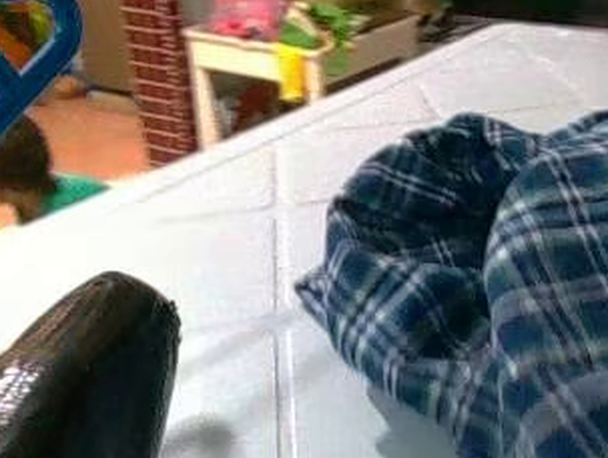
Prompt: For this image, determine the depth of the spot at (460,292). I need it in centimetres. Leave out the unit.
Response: 24

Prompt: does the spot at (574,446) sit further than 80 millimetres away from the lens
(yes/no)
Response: Yes

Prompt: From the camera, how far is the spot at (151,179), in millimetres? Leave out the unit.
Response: 461

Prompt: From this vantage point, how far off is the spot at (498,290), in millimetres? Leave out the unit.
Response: 196

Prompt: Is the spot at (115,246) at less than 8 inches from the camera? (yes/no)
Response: No

